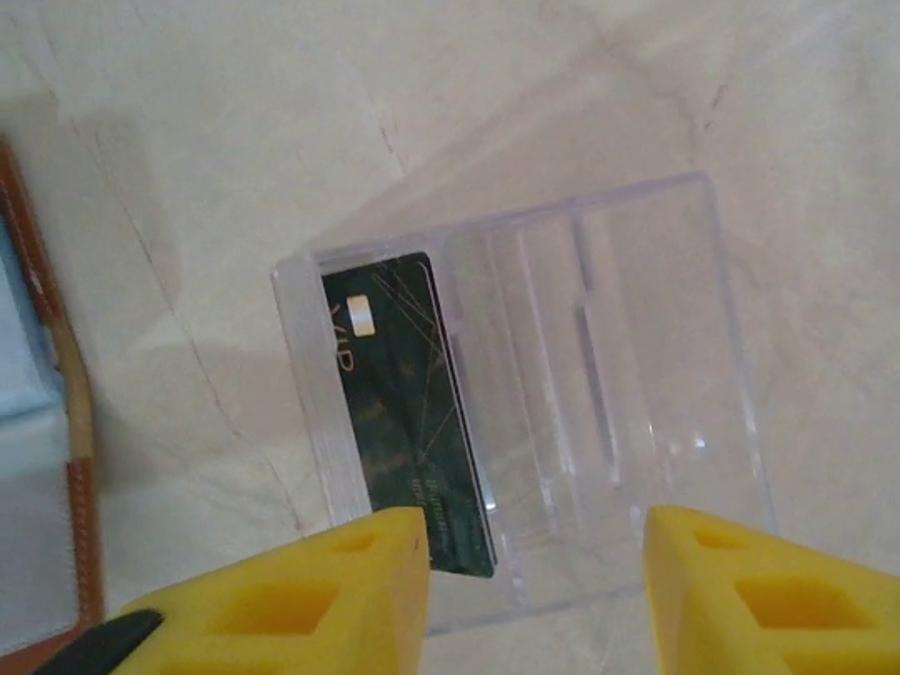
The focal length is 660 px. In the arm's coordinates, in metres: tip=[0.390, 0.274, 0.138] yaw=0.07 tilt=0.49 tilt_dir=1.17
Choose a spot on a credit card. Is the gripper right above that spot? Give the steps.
Credit card: at (394, 359)
Where the gripper would land: (462, 422)
Offset right in the picture ≈ -0.017 m
Offset up in the picture ≈ 0.016 m
Picture right, in the arm's axes = (cos(yaw), sin(yaw)) = (cos(0.07), sin(0.07)) = (0.998, 0.070)
Picture up, in the arm's axes = (-sin(yaw), cos(yaw)) = (-0.070, 0.998)
Move = offset right · picture right + offset up · picture up = -0.017 · (0.998, 0.070) + 0.016 · (-0.070, 0.998) = (-0.018, 0.015) m
Target = tip + move = (0.390, 0.274) + (-0.018, 0.015) = (0.372, 0.289) m
Distance to move = √((-0.018)² + 0.015²) = 0.023 m
Lined up (within 0.02 m)? 0.023 ≥ 0.02, so no
